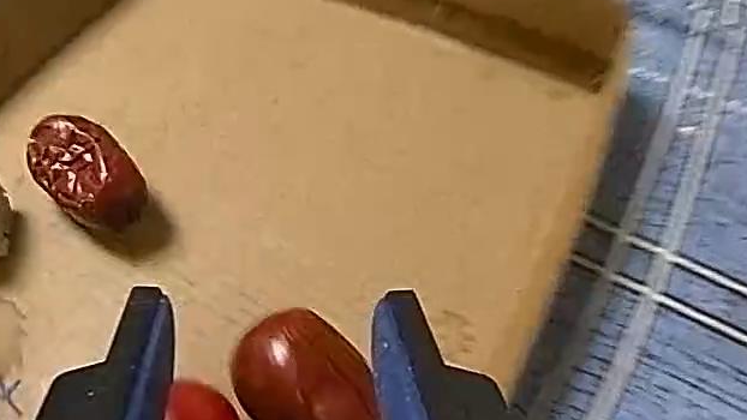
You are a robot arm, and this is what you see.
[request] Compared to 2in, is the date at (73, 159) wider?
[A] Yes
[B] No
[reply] B
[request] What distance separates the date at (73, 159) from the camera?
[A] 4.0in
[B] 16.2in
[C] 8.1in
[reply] C
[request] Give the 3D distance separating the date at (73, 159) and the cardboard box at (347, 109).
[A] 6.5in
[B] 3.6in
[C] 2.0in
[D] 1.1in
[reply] B
